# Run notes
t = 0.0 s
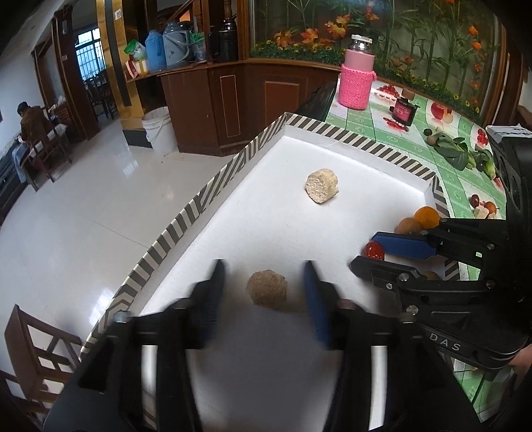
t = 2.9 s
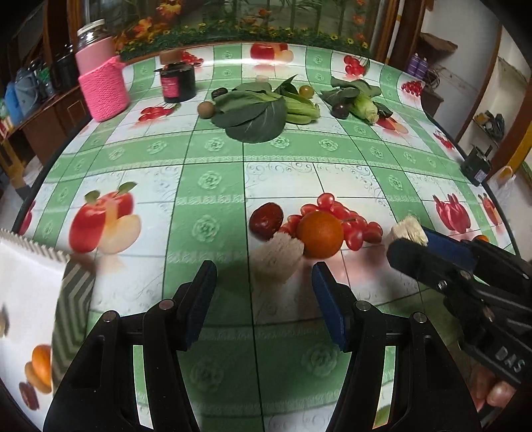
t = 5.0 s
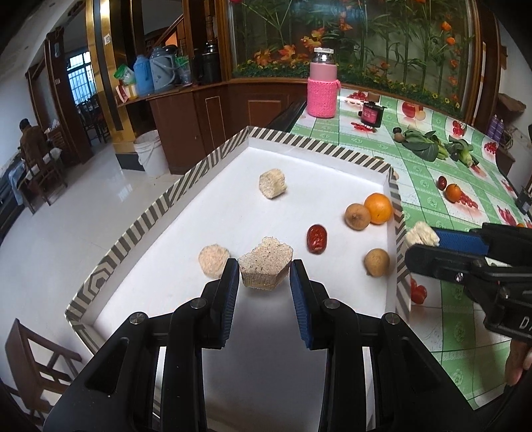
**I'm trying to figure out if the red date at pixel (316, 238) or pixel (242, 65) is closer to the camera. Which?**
red date at pixel (316, 238)

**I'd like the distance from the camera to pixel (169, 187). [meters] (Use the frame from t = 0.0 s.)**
1.36

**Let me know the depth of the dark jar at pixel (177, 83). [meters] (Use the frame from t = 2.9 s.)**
0.24

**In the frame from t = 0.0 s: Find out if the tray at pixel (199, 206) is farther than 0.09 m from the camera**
yes

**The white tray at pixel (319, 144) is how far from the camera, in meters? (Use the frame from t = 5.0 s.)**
0.27

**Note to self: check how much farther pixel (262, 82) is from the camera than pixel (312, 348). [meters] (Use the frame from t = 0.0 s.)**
1.03

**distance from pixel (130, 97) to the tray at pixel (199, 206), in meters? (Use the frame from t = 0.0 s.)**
2.00

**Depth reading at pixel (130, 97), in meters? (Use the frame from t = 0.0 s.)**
1.35

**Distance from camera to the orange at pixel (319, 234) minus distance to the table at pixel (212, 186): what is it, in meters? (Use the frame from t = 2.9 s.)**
-0.05

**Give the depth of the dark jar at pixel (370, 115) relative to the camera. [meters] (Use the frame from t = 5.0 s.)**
0.43

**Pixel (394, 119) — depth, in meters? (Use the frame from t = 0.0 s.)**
0.39

